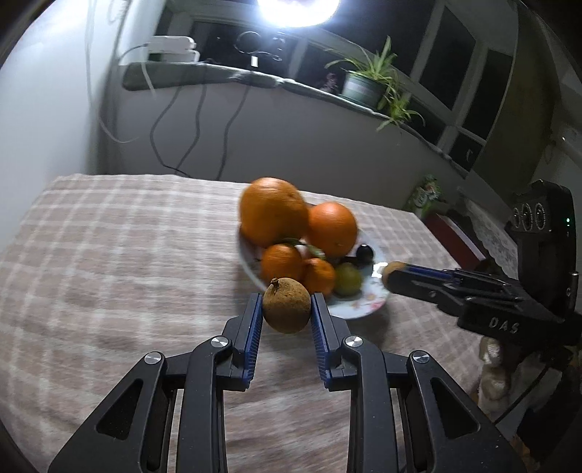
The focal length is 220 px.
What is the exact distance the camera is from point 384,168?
0.756 meters

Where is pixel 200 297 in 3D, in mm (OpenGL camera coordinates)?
(-76, -49, -185)

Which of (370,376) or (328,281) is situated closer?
(370,376)

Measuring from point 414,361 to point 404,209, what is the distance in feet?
3.354

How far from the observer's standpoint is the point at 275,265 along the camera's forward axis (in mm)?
177

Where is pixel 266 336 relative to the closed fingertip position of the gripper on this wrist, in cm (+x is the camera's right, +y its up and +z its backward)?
(-1.6, -4.3, -4.3)

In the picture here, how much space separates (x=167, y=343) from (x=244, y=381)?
4.36 inches

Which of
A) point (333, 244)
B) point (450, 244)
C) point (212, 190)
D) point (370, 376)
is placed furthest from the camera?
point (450, 244)

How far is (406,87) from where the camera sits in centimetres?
118.3

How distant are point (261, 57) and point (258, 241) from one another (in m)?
0.609

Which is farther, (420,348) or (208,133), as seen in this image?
(208,133)

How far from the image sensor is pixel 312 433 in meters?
0.117

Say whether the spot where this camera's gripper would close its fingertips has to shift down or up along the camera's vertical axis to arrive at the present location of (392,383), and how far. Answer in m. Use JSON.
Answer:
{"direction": "down", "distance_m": 0.017}

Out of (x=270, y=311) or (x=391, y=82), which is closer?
(x=270, y=311)

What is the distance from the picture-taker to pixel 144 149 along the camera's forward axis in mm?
479

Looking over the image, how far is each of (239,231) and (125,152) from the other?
1.753 feet

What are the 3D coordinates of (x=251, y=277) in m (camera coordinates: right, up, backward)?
(-0.029, -0.029, -0.179)

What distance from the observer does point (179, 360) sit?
6.9cm

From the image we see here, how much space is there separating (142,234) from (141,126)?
43.0 cm

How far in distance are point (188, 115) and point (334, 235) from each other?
490 mm

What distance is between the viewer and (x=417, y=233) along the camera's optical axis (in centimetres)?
43.6

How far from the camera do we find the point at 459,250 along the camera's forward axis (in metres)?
0.714

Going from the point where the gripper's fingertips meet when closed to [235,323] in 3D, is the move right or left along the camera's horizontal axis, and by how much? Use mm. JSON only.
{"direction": "left", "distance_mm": 22}

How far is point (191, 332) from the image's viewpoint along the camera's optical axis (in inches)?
6.13

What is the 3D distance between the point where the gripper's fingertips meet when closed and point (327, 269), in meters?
0.081

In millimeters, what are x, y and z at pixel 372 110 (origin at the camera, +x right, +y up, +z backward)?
(284, 436, -607)

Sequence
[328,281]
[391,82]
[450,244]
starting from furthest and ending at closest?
1. [450,244]
2. [391,82]
3. [328,281]
